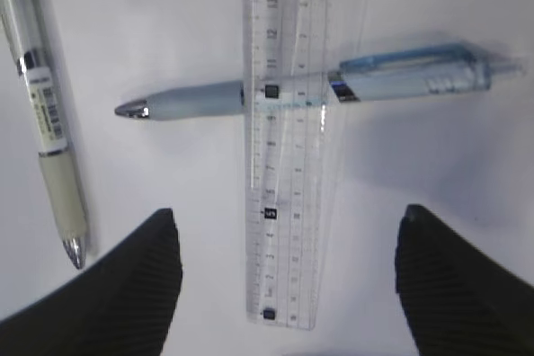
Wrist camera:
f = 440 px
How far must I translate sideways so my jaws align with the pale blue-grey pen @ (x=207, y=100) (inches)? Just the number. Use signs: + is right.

-1.1

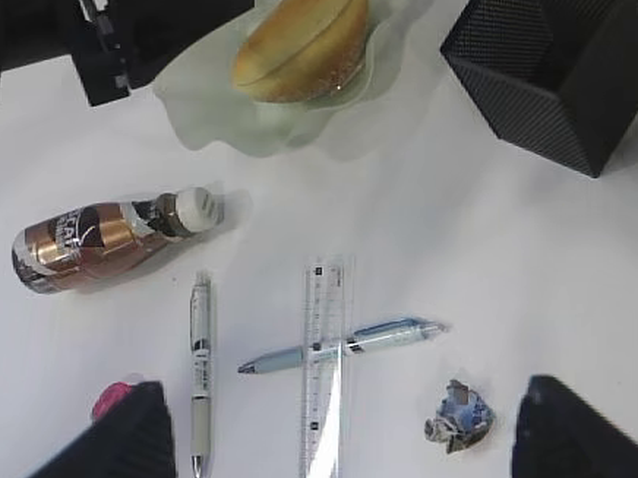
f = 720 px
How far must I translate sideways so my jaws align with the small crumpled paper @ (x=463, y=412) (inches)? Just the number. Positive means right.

+3.0

